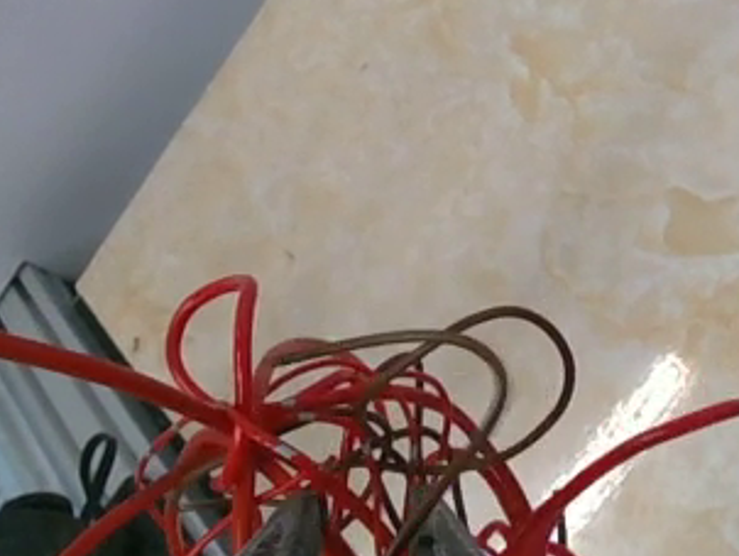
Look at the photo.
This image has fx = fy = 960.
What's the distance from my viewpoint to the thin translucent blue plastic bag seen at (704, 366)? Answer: can't see any thin translucent blue plastic bag
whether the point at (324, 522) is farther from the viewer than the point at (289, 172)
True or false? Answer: false
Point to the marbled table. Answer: (708, 6)
